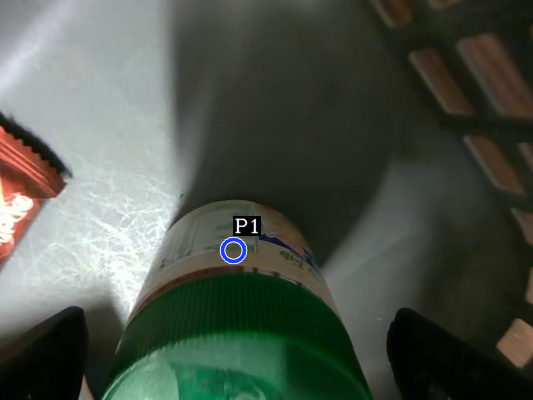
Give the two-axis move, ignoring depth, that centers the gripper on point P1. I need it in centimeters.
Right 0.0 cm / up 1.6 cm.
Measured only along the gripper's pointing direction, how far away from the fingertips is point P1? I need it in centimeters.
1.3 cm.
